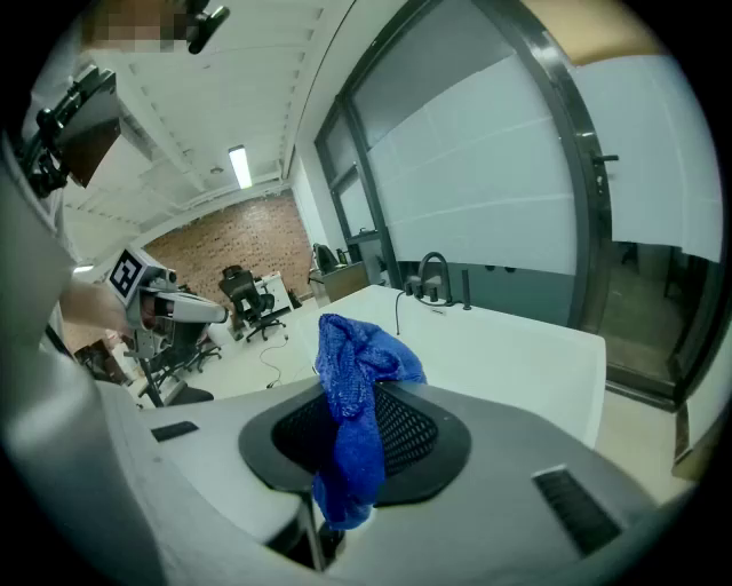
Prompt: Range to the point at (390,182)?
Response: Maybe 1305 mm.

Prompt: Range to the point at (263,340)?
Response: Maybe 2069 mm.

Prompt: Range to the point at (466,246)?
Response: Maybe 997 mm.

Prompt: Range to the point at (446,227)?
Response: Maybe 1062 mm.

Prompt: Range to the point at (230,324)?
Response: Maybe 2253 mm.

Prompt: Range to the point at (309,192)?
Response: Maybe 2083 mm.

